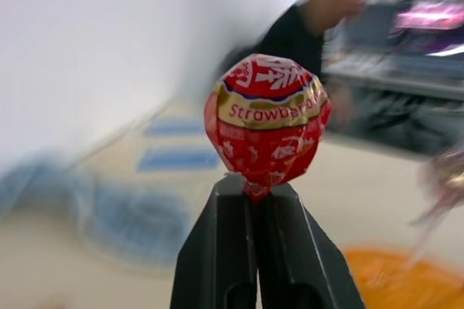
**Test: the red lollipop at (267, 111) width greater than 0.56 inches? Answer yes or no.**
Yes

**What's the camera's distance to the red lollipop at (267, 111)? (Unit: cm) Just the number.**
6.9

